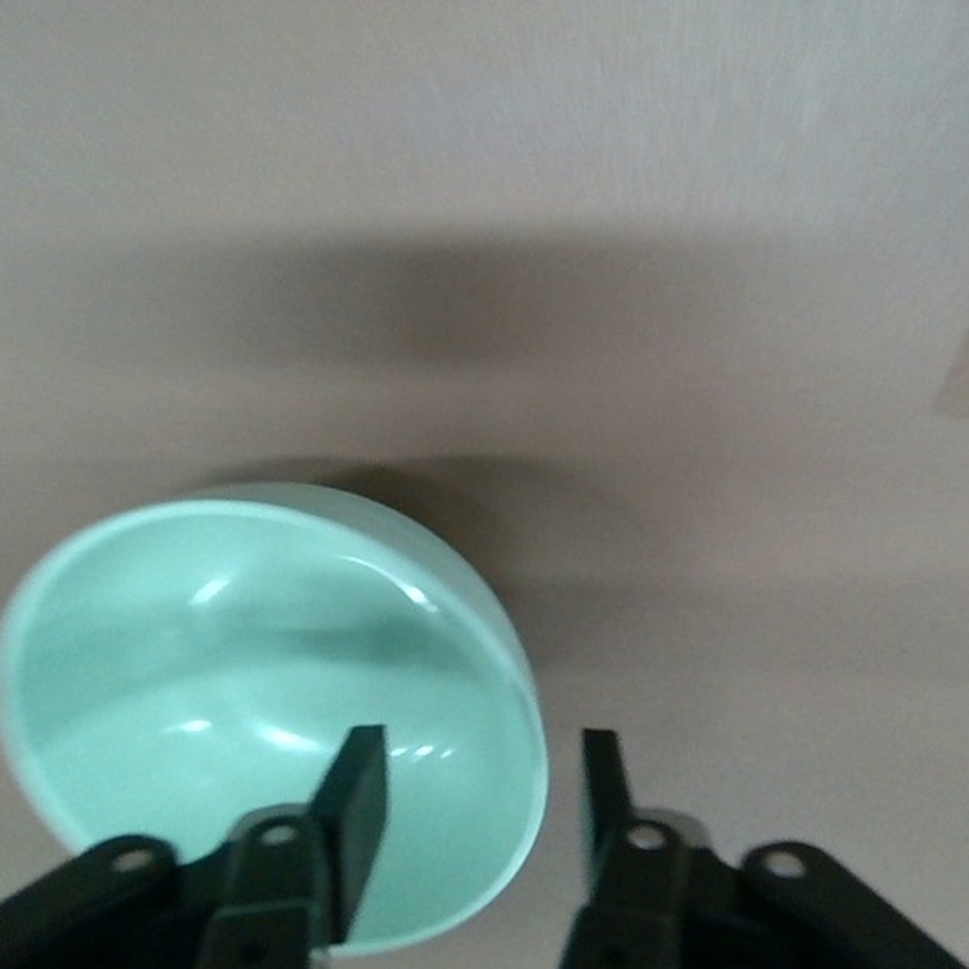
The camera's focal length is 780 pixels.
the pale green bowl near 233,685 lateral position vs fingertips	7.7 cm to the left.
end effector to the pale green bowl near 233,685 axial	6.2 cm.
